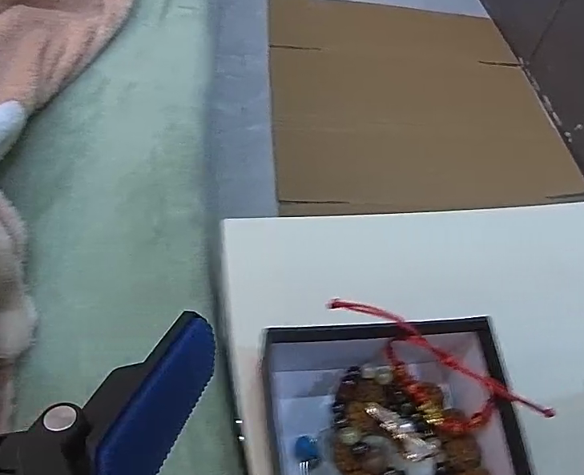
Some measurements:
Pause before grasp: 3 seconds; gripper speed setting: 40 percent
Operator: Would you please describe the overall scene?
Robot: A white surface holds an open, dark-rimmed box containing beaded jewelry and a red cord. Behind it lies a flat brown sheet of cardboard, and soft pale green fabric with some pinkish fluffy material is on the left. Part of a black and blue gripper shows at the lower left.
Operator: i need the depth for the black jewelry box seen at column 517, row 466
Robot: About 18.5 cm
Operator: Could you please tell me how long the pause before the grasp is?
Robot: The pause before the grasp is 3 seconds.
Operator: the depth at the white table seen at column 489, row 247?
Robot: About 31.1 cm
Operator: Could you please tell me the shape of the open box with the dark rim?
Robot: The open box is rectangular.
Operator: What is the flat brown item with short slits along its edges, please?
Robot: A flattened piece of cardboard
